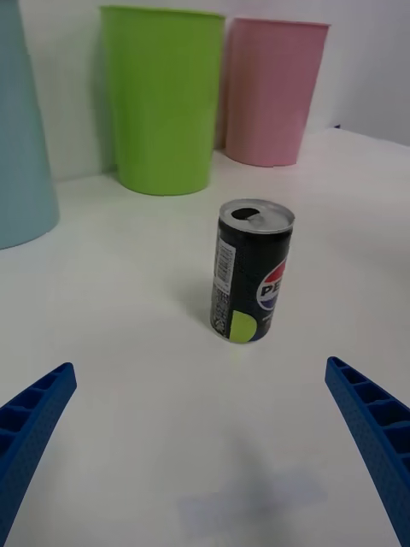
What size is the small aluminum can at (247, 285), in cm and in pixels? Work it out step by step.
True size ≈ 11.3 cm
Edge pixels: (240, 343), (258, 199)
Size in pixels = √((258 − 240)² + (343 − 199)²) = 145 px
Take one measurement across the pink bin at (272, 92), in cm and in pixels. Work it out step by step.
True size ≈ 16.1 cm
Edge pixels: (225, 89), (311, 97)
Size in pixels = √((311 − 225)² + (97 − 89)²) = 86 px
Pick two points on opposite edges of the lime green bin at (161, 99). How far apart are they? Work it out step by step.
True size ≈ 15.1 cm
Edge pixels: (108, 98), (217, 106)
Size in pixels = √((217 − 108)² + (106 − 98)²) = 109 px
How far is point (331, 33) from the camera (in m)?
0.736
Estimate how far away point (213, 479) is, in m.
0.183
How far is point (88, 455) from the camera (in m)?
0.193
